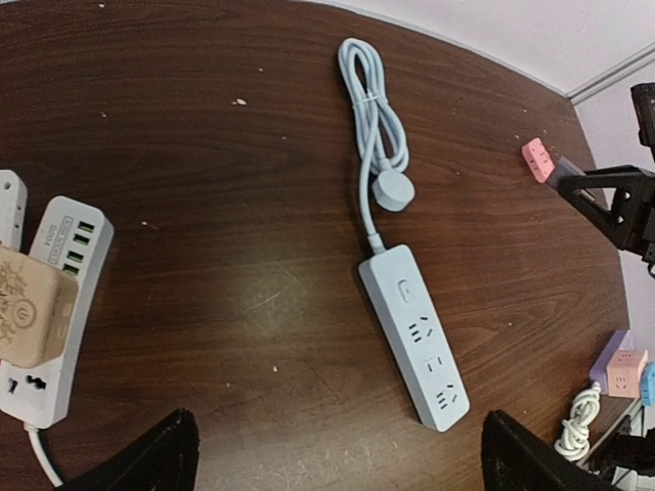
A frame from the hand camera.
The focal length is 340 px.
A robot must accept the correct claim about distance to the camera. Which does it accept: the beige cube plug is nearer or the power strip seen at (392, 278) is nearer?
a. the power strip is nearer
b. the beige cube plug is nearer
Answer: b.
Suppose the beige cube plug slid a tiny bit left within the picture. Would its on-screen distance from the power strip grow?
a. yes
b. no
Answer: a.
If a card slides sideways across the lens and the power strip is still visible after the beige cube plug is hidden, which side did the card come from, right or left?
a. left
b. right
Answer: a.
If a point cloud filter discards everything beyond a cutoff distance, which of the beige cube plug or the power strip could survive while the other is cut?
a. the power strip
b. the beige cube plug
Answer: b.
